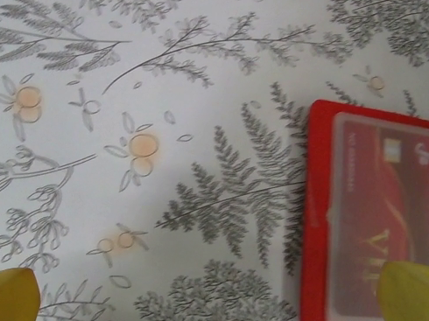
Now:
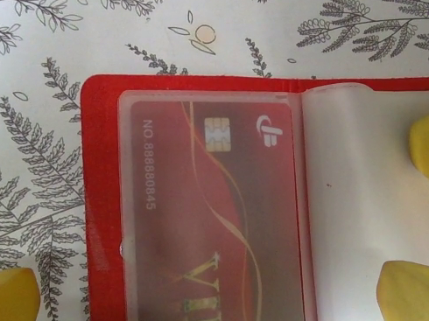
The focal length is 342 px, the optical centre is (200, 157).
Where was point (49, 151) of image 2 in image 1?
[270, 145]
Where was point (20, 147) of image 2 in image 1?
[252, 138]
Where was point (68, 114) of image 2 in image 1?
[285, 121]
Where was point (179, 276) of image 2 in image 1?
[364, 241]
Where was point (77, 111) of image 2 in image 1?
[291, 120]
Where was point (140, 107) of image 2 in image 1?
[348, 124]
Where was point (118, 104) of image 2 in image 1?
[333, 120]
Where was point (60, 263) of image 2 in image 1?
[272, 223]
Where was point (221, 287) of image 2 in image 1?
[389, 253]
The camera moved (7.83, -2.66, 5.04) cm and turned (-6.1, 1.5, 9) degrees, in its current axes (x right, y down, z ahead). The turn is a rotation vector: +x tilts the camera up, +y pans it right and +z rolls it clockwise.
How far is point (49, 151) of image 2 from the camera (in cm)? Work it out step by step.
In image 1: (270, 145)
Lens distortion: small
Without the rotation = (270, 145) rotated by (6.1, -1.5, -9) degrees = (256, 98)
Parallax in x = 256 − 49 = 207 px
Pixels from centre = 256 − 200 = 56 px
Depth = (focal length × move right − pixels from centre × move ahead) ÷ parallax = (342 × 7.83 − 56 × 5.04) ÷ 207 = (2677.86 − 282.24) ÷ 207 = 2395.62 ÷ 207 = 11.6 cm
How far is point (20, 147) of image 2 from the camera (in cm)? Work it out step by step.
In image 1: (252, 138)
Lens distortion: small
Without the rotation = (252, 138) rotated by (6.1, -1.5, -9) degrees = (237, 94)
Parallax in x = 237 − 20 = 217 px
Pixels from centre = 237 − 200 = 37 px
Depth = (focal length × move right − pixels from centre × move ahead) ÷ parallax = (342 × 7.83 − 37 × 5.04) ÷ 217 = (2677.86 − 186.48) ÷ 217 = 2491.38 ÷ 217 = 11.5 cm
